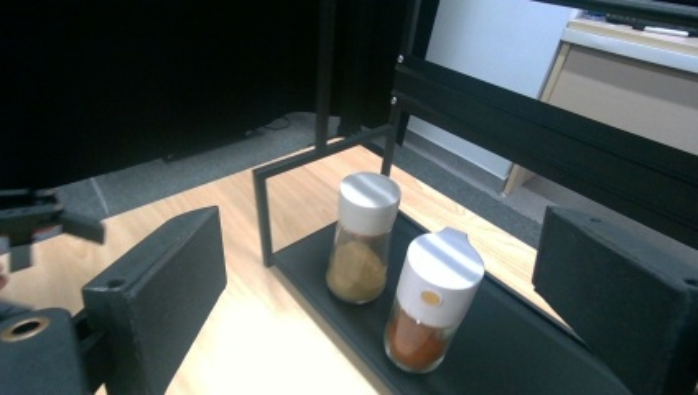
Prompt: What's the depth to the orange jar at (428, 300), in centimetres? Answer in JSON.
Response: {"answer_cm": 27}

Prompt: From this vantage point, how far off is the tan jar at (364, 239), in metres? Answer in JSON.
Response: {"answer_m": 0.34}

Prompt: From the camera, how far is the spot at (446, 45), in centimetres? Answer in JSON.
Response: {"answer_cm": 174}

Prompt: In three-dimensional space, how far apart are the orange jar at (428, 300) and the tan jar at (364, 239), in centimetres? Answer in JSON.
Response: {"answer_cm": 9}

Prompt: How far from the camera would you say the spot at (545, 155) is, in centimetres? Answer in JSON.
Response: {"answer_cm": 31}

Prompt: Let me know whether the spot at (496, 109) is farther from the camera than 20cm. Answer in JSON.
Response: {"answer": true}

